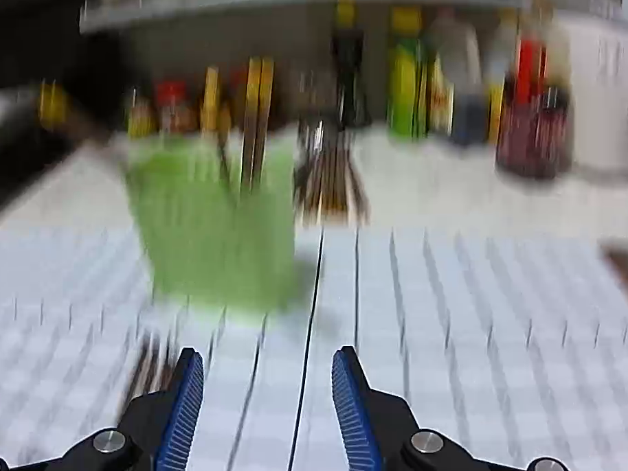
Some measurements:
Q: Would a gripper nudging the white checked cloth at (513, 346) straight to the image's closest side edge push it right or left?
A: right
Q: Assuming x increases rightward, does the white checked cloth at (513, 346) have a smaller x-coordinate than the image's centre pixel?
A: no
